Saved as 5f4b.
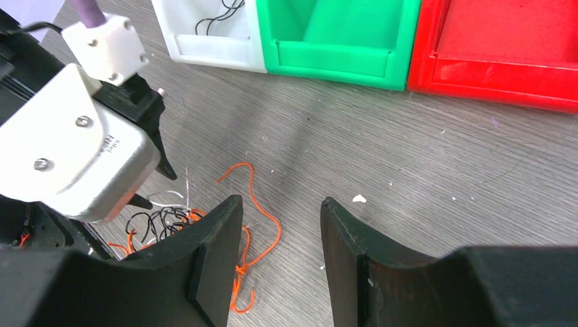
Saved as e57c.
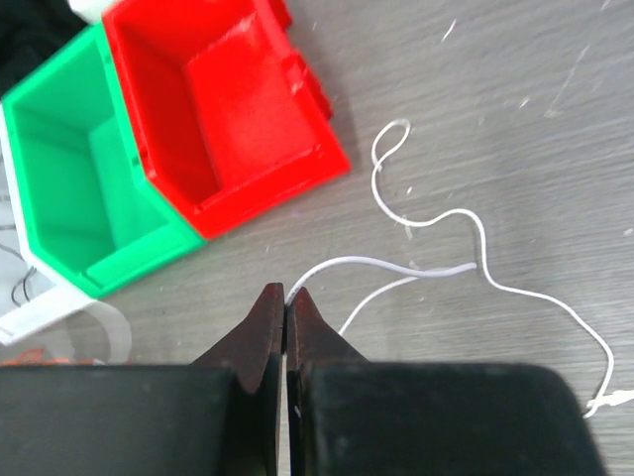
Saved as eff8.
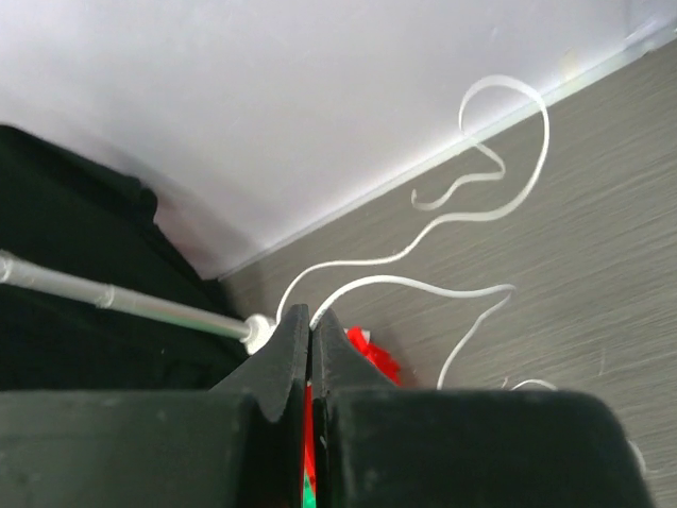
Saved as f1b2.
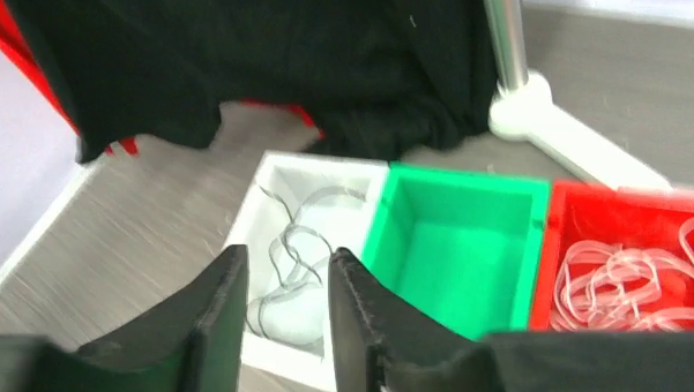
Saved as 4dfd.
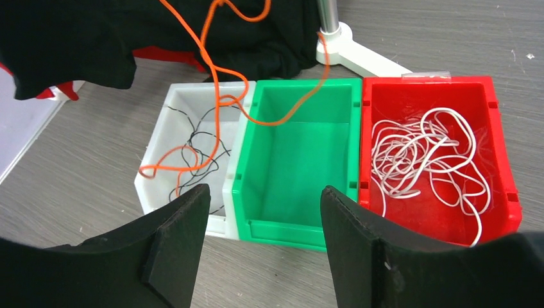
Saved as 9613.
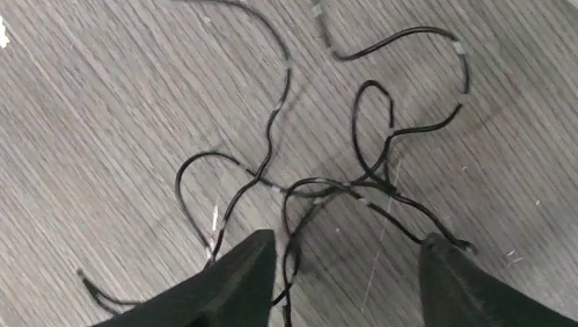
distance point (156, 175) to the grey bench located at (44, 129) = 4 centimetres
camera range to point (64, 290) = 19 centimetres
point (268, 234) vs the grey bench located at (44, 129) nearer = Point (268, 234)
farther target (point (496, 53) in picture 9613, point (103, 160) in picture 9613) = Point (103, 160) in picture 9613
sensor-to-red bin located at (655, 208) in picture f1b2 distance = 34 centimetres
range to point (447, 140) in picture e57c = 29 centimetres
